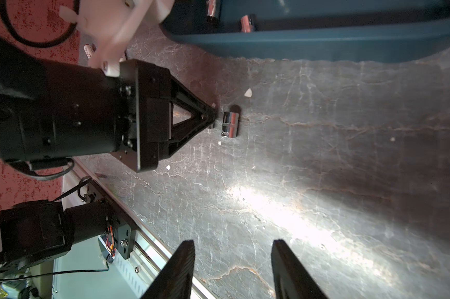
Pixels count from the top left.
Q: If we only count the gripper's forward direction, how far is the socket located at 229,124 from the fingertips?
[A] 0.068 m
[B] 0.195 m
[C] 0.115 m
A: C
